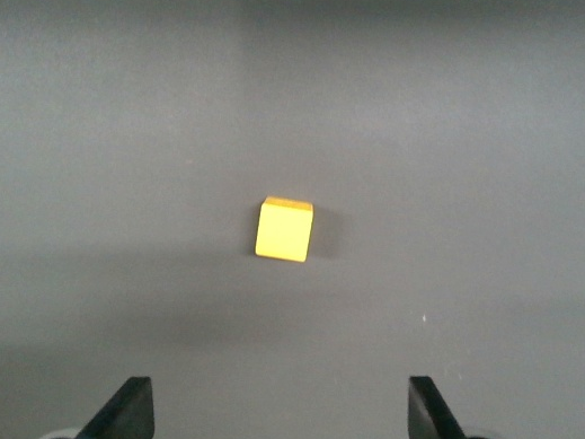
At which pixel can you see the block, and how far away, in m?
(283, 228), 0.421 m

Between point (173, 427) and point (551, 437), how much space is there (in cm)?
45.9

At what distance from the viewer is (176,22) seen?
439mm

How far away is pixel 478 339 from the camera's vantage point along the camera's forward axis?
48.9 centimetres

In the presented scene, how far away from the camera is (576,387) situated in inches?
19.55

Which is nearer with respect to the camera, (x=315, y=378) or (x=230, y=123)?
(x=230, y=123)

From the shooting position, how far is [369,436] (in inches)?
20.21

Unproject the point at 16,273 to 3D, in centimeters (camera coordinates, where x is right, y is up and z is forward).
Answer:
(-30.9, -6.1, 48.7)

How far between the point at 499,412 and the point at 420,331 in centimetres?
14.6

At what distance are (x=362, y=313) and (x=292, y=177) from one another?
170mm

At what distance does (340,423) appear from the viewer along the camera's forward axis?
20.11 inches

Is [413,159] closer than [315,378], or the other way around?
[413,159]

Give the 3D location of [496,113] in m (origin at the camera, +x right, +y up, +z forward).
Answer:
(0.209, 0.109, 0.446)

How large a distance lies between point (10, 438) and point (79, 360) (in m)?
0.142

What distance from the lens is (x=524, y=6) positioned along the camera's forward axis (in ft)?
1.408

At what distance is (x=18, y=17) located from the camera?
0.441 m

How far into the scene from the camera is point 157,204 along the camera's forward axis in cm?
47.0

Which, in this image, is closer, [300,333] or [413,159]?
[413,159]
